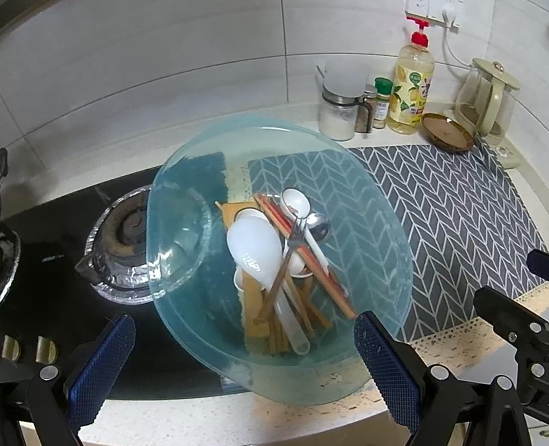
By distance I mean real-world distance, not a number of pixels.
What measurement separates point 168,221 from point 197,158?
0.131m

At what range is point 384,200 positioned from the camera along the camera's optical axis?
0.928ft

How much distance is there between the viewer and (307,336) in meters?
0.285

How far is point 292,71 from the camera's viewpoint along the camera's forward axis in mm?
487

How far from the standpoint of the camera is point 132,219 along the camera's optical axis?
36.8cm

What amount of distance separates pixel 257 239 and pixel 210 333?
0.120 metres

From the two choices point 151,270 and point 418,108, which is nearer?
point 151,270

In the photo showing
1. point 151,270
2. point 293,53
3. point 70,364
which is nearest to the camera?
point 70,364

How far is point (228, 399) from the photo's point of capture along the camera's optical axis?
0.253 metres

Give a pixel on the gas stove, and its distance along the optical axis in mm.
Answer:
(38, 256), 374 mm

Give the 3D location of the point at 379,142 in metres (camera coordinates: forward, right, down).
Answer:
(0.530, 0.225, -0.170)

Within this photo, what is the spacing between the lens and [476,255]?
357mm

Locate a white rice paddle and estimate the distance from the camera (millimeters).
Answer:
(254, 243), 310 millimeters

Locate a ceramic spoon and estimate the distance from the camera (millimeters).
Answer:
[296,203], 397 millimeters

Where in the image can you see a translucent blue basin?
(201,168)

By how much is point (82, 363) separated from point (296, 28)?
551 mm

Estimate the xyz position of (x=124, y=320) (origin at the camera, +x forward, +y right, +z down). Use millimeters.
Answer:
(88, -57, 37)

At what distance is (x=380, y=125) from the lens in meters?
0.555

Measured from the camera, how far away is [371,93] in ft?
1.559

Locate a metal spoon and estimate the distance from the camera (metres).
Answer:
(318, 225), 0.383 metres

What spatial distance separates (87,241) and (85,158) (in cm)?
24.3

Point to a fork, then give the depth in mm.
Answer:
(291,243), 341 mm

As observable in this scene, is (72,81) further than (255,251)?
Yes
